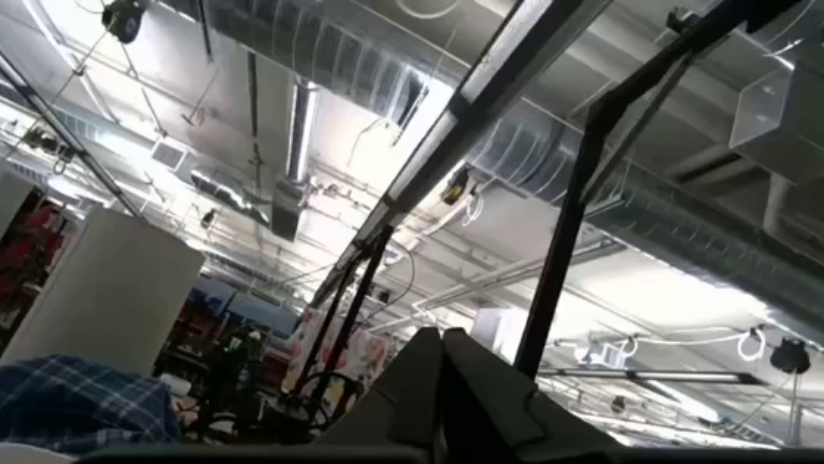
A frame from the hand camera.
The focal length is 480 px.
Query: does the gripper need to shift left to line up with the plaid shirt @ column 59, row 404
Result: Yep.
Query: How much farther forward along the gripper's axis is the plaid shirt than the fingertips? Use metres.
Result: About 0.249m, forward only.
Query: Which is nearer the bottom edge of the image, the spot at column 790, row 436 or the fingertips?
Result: The spot at column 790, row 436 is nearer the bottom of the image than the fingertips.
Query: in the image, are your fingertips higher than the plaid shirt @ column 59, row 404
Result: Yep.
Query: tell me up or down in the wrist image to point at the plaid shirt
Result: Camera frame says down.
